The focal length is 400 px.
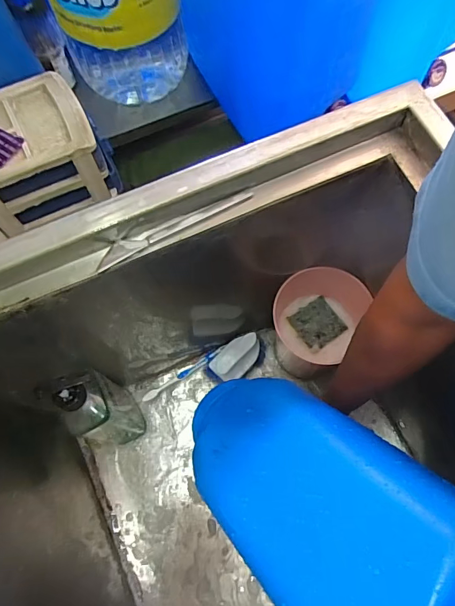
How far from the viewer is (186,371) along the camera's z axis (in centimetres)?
74.8

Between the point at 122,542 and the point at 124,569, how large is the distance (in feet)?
0.137

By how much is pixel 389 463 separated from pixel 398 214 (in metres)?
0.432

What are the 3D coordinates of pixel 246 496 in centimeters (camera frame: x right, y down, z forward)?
(1.9, 19.0, 37.1)

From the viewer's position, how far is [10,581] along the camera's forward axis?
65.3cm

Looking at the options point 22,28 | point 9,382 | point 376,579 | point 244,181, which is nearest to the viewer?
point 376,579

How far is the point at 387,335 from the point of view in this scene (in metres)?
0.368

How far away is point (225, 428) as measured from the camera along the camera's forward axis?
0.440 m

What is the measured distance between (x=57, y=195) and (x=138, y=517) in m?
0.523

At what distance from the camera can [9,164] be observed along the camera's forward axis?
1.751 feet

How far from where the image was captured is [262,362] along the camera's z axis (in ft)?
2.468

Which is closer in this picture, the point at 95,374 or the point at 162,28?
the point at 95,374

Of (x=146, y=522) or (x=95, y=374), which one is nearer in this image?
(x=95, y=374)

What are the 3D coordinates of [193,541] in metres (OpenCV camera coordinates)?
(-0.055, 0.399, 0.627)

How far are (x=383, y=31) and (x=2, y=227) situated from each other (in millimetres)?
576

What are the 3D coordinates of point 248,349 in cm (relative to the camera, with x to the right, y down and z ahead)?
(3.8, 8.5, 69.7)

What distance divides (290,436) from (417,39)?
0.598m

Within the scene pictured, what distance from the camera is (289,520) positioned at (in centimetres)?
32.3

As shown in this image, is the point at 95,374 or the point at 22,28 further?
the point at 22,28

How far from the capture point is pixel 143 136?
30.37 inches

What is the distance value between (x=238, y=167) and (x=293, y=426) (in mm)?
257

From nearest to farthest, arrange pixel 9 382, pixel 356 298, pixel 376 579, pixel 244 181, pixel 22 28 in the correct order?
pixel 376 579, pixel 244 181, pixel 9 382, pixel 356 298, pixel 22 28

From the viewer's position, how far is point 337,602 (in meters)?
0.267
